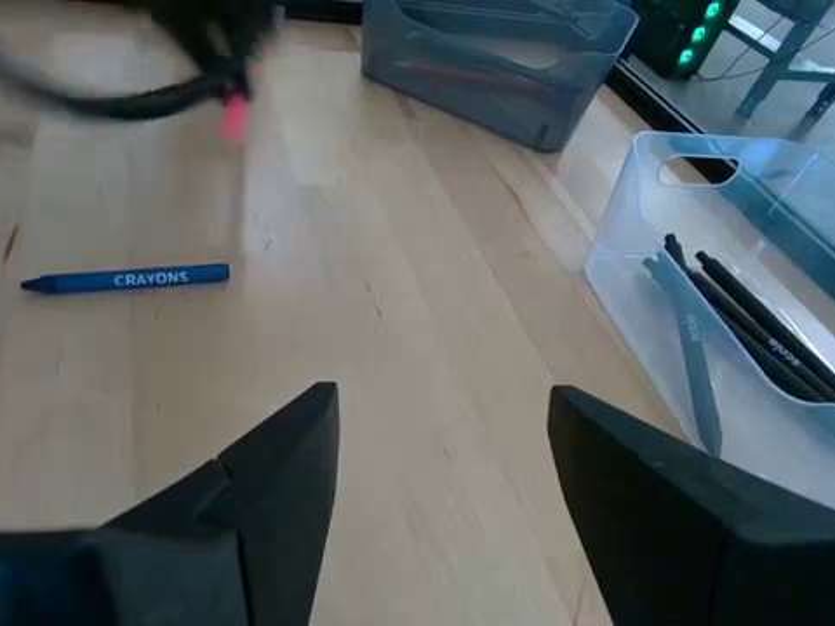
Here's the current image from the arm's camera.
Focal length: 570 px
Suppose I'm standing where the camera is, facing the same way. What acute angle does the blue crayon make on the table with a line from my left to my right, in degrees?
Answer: ~19 deg
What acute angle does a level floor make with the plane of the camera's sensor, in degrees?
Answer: ~45 deg
